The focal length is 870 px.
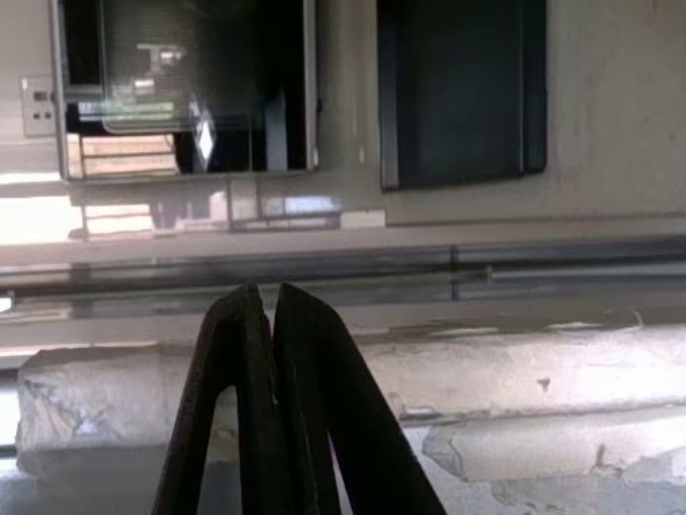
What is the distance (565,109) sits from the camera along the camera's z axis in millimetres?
543

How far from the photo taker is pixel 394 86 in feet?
2.503

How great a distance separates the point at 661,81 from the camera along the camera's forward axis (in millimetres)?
466

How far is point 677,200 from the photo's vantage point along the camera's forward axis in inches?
17.96

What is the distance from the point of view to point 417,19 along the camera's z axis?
72.2 centimetres

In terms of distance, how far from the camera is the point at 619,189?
0.496m

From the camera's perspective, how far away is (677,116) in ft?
1.488

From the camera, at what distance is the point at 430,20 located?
696 mm

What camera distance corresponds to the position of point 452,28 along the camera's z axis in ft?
2.177
